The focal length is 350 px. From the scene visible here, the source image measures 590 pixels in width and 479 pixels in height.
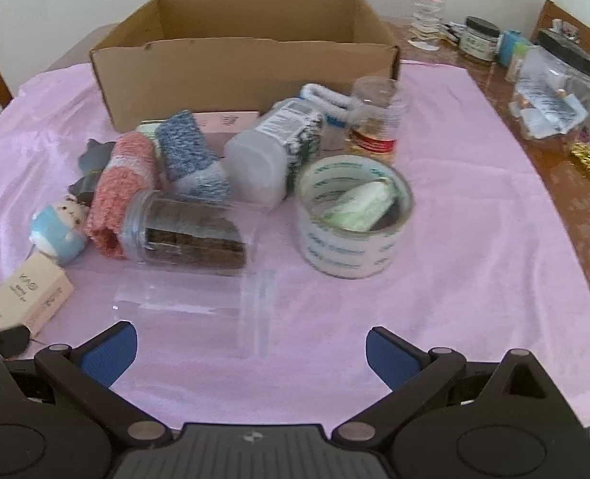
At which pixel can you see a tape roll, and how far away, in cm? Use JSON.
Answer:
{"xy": [348, 253], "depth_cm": 22.4}

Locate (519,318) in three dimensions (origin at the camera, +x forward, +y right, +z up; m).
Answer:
(0.226, 0.172, -0.058)

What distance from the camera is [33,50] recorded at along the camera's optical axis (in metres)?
1.064

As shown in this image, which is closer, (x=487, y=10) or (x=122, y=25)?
(x=122, y=25)

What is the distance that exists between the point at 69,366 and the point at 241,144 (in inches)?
7.57

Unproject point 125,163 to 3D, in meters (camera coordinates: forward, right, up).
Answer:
(0.221, -0.116, 0.053)

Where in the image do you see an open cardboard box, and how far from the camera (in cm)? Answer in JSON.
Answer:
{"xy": [246, 75], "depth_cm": 29.1}

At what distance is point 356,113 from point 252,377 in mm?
196

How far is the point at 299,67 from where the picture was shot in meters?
0.285

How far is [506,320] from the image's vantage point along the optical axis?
225mm

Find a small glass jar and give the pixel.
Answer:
(377,118)

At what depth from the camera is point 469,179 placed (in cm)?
31.9

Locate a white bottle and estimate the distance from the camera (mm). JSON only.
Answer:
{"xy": [274, 151], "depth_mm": 235}

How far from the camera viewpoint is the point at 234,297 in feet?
0.757

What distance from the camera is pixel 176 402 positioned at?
0.183 meters

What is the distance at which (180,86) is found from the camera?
0.299 metres

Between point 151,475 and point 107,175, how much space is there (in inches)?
8.68

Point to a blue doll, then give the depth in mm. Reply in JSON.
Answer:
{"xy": [57, 230], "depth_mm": 212}

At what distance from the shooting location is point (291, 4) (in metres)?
0.411

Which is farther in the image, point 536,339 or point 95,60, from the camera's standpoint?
point 95,60

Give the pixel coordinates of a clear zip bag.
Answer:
(193, 305)

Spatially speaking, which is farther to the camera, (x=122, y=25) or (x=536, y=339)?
(x=122, y=25)

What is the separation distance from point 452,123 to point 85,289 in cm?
41.7
